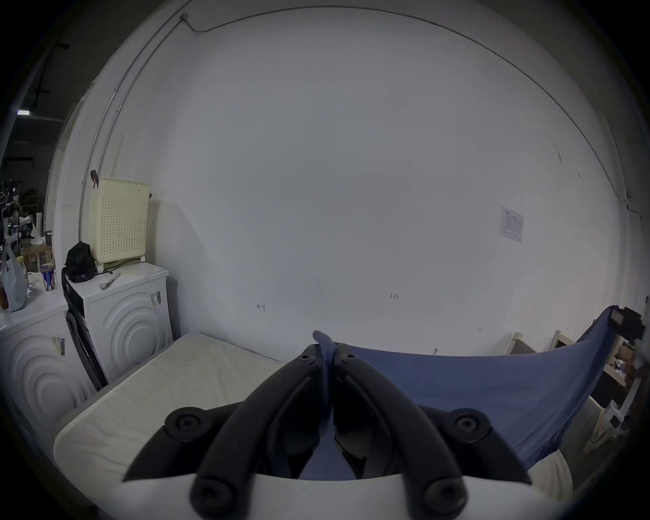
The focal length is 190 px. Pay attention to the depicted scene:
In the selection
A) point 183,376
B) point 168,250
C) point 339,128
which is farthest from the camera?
point 168,250

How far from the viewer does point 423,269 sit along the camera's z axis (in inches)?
33.35

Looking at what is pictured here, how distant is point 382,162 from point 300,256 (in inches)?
23.21

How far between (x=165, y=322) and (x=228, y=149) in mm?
1078

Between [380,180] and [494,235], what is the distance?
2.302 ft

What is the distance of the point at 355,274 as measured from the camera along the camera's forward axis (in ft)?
2.894

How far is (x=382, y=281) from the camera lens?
0.874 metres

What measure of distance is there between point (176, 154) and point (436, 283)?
1.732 meters

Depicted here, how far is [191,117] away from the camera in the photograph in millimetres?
844

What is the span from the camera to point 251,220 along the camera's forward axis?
2.953ft

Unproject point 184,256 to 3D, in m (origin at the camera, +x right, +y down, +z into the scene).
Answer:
(-0.858, -0.024, 0.974)

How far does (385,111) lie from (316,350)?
1079mm

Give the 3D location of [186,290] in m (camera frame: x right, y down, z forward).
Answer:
(-0.877, 0.188, 1.003)

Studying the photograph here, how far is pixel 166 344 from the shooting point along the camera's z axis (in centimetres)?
85.5

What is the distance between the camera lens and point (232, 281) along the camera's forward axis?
0.953m

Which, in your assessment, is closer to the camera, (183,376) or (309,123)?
(183,376)

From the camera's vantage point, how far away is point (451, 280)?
0.838m

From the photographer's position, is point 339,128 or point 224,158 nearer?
point 339,128

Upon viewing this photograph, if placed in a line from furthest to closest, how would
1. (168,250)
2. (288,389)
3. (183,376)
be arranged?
(168,250)
(183,376)
(288,389)

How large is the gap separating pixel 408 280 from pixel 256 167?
93.2 centimetres

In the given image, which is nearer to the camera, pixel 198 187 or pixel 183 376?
pixel 183 376

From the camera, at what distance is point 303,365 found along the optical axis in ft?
0.277

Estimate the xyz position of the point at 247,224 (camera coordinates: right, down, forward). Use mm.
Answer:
(-388, -179, 905)
